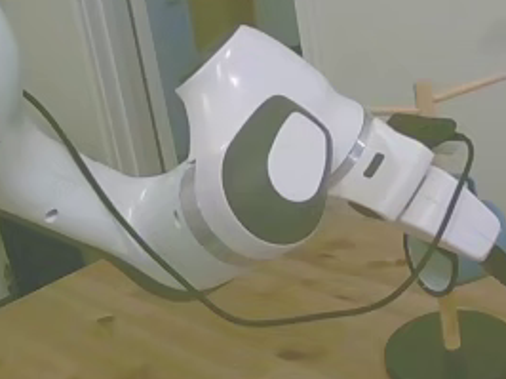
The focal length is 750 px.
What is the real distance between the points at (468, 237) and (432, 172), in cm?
5.6
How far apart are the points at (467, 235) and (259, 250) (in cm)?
16.3
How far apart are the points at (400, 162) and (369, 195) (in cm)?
3.4
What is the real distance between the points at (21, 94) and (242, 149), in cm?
14.0
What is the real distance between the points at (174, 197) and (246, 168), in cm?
7.3
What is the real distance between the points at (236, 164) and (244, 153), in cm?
0.9
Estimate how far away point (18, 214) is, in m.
0.512
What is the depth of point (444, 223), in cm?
56.5
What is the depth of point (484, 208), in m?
0.578
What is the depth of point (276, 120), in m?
0.522
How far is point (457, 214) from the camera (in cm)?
56.9
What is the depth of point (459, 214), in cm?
56.9
